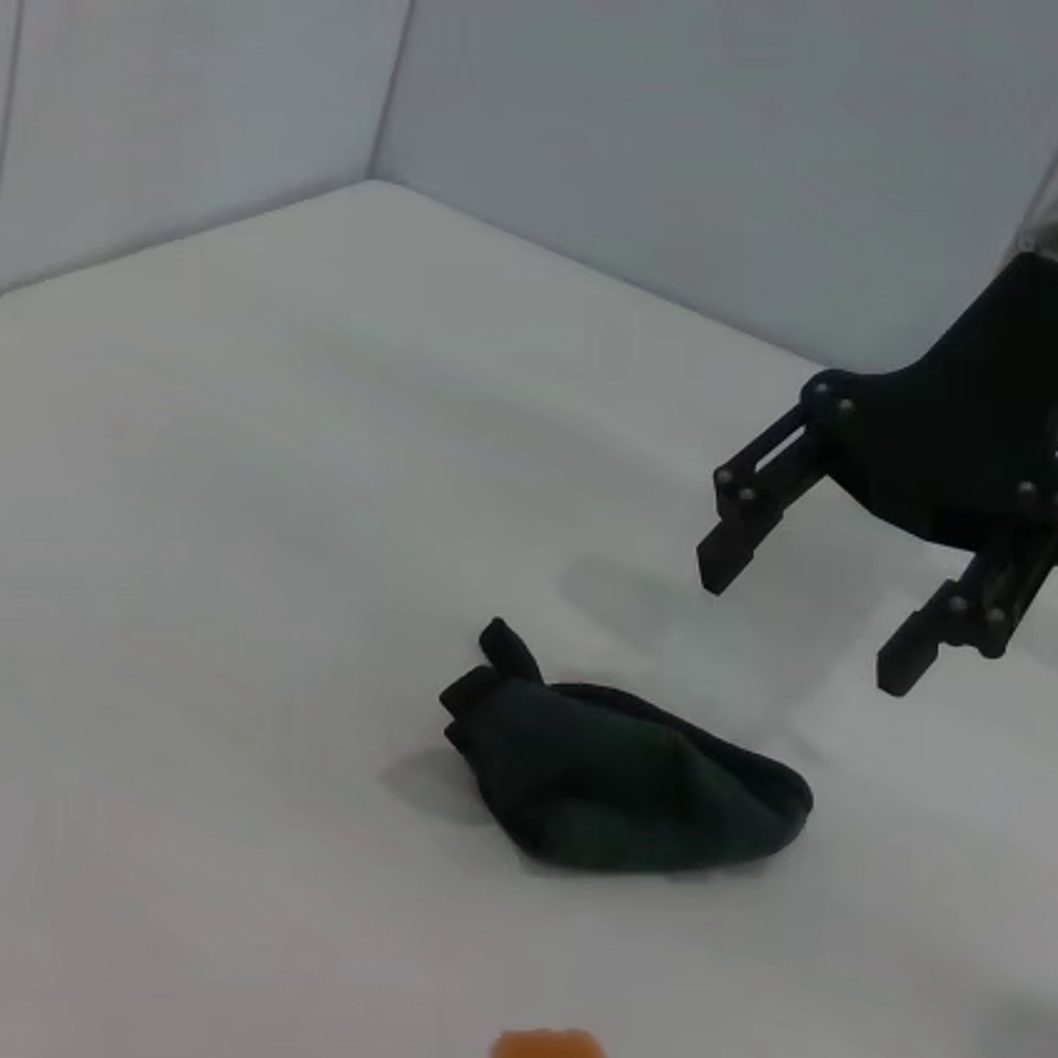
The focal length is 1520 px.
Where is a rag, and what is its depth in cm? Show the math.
Location: (625, 782)
Edge pixels: (440, 699), (753, 861)
Size in the image = √((753 − 440)² + (861 − 699)²) = 352 px
Actual size ≈ 11.7 cm
Distance = focal length × actual size ÷ size in the image = 1520 × 11.7 ÷ 352 = 50.5 cm
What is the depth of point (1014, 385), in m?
0.497
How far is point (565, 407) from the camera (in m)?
0.797
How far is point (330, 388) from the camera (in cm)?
73.6
